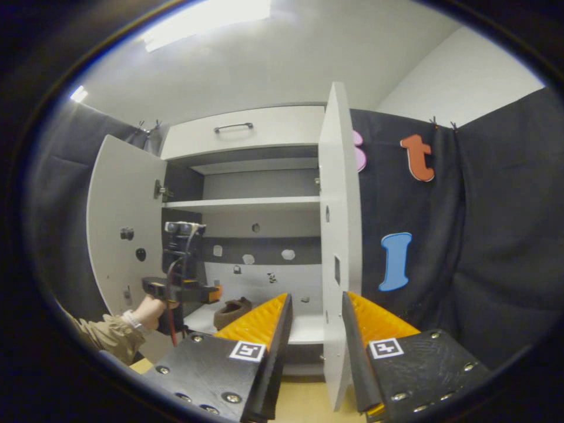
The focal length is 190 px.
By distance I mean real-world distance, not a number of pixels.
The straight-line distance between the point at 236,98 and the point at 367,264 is two thousand forty-six millimetres.
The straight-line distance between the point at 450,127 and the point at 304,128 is one thousand sixty-nine millimetres.
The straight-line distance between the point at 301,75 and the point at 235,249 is one thousand seven hundred sixty-three millimetres.
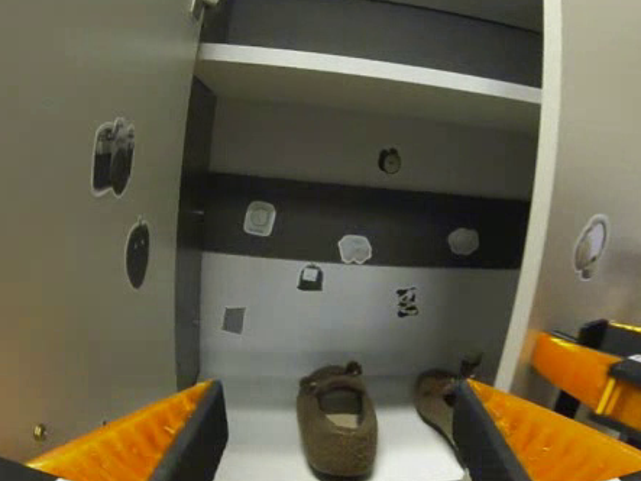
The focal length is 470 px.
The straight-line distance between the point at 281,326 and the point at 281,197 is two hundred fourteen millimetres.
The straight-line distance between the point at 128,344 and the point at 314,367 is four hundred fifty-nine millimetres.
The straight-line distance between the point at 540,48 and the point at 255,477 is seven hundred fifty-eight millimetres.
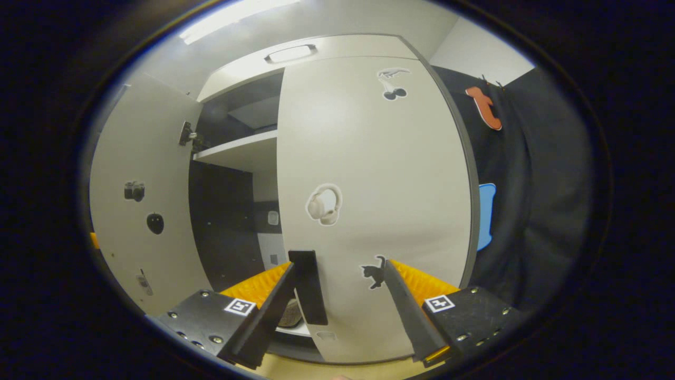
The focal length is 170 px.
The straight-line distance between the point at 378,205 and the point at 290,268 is one hundred twenty-one millimetres.
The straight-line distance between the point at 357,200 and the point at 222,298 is one hundred sixty-eight millimetres.
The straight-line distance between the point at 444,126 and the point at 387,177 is one hundred twenty-two millimetres.
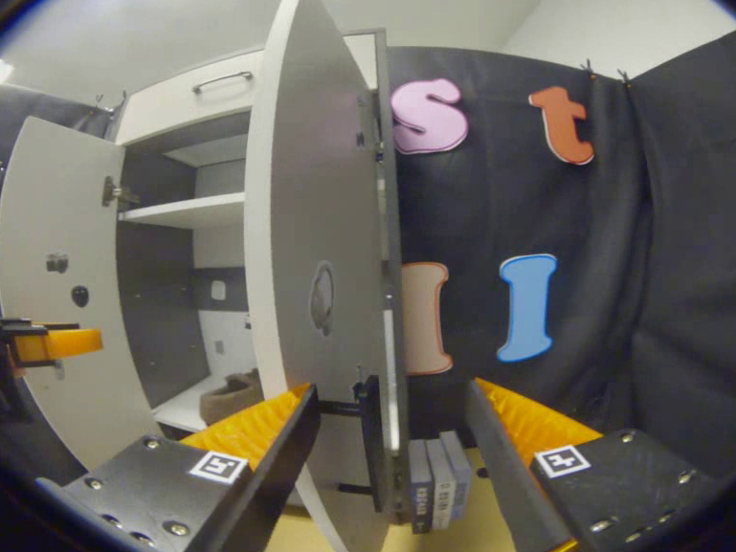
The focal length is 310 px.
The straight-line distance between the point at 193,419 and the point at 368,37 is eight hundred twenty-six millimetres.
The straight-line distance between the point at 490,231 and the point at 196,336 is seven hundred sixty-one millimetres.
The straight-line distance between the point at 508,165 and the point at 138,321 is eight hundred seventy-four millimetres.
